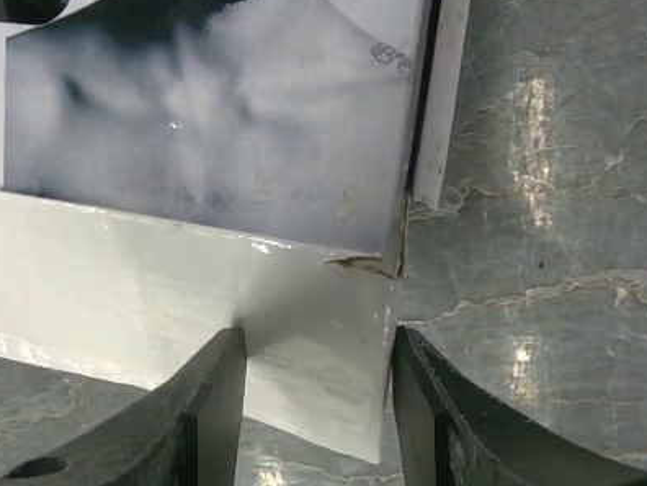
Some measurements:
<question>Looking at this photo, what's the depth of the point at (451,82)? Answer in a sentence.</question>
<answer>The point at (451,82) sits about 14.7 centimetres away.</answer>
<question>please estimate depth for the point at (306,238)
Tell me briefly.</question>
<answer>Estimated at 12.9 centimetres.</answer>
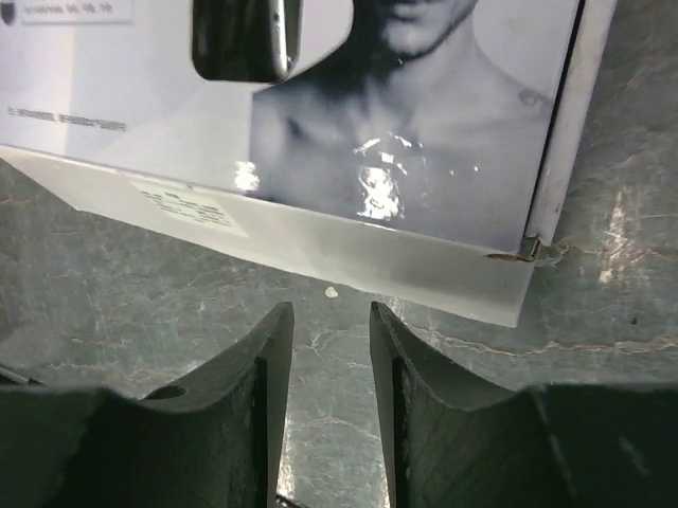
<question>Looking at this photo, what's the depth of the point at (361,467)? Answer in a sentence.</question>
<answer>The point at (361,467) sits about 23.3 centimetres away.</answer>
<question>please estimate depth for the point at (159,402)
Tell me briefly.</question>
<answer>Estimated at 6.6 centimetres.</answer>
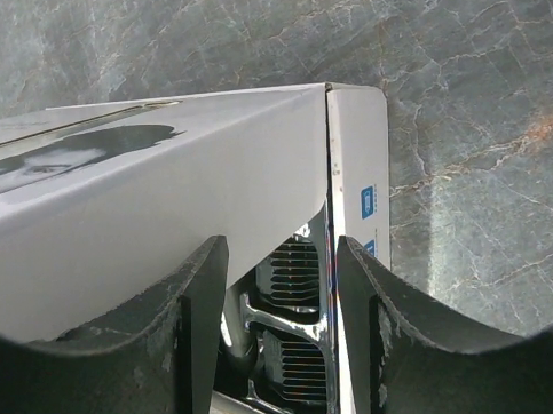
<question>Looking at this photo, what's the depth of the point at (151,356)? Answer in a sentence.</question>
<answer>The point at (151,356) sits about 6.9 centimetres away.</answer>
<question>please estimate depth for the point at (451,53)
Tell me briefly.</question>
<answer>Estimated at 22.5 centimetres.</answer>
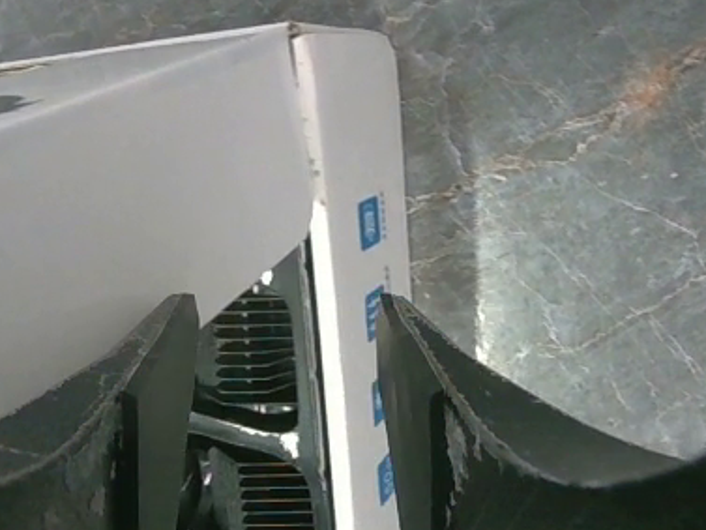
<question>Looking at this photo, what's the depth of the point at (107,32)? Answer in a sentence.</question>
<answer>The point at (107,32) sits about 30.5 centimetres away.</answer>
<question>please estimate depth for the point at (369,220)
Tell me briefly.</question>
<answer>Estimated at 23.3 centimetres.</answer>
